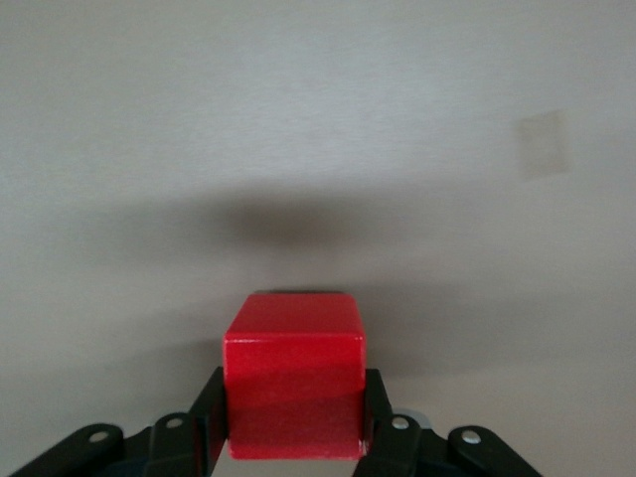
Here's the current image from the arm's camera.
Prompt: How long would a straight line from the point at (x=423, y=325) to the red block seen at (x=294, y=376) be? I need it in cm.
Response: 8.2

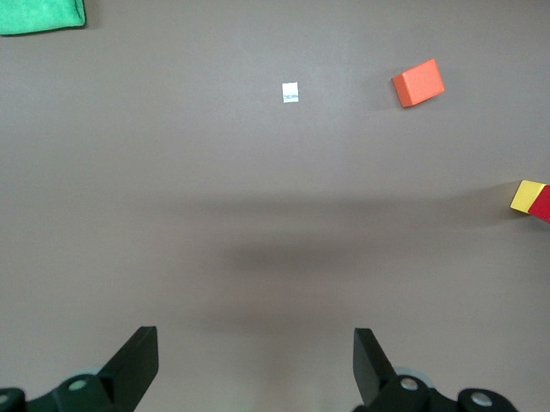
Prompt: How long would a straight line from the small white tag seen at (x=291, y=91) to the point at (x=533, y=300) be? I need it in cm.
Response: 56.8

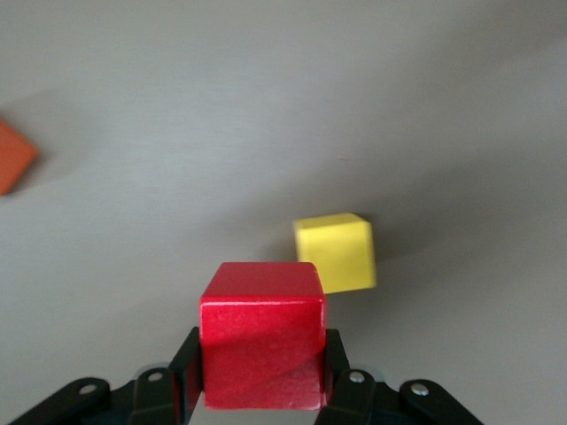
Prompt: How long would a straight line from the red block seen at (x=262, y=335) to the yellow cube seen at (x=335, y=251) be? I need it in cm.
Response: 12.2

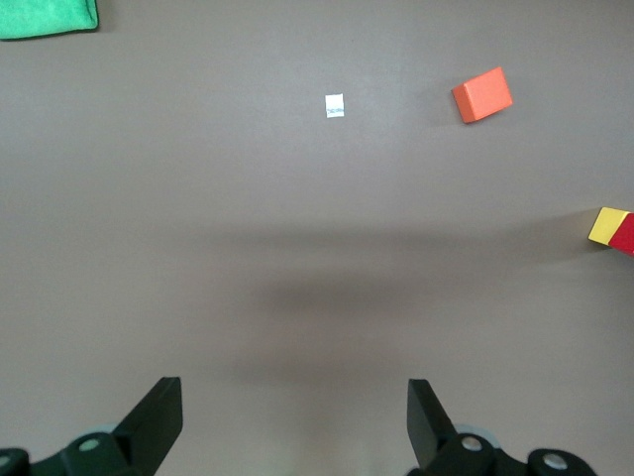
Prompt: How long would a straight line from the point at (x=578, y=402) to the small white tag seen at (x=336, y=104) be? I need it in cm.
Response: 60.7

